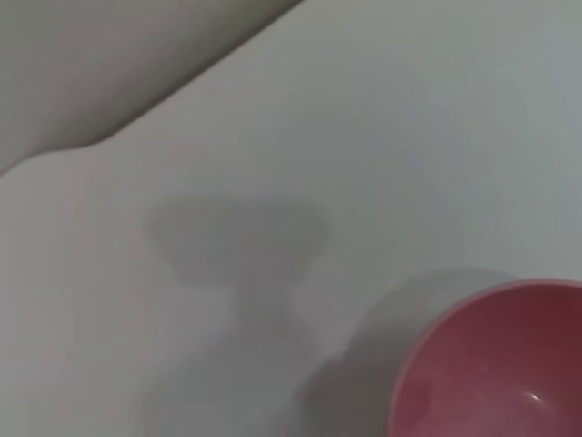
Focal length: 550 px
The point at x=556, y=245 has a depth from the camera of 12.4 inches.
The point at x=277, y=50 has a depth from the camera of 15.0 inches.
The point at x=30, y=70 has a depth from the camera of 12.5 inches.
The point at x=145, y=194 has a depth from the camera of 13.7 inches.
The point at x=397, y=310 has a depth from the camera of 12.2 inches.
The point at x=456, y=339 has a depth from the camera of 11.3 inches.
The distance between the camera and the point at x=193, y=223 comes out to 13.3 inches.
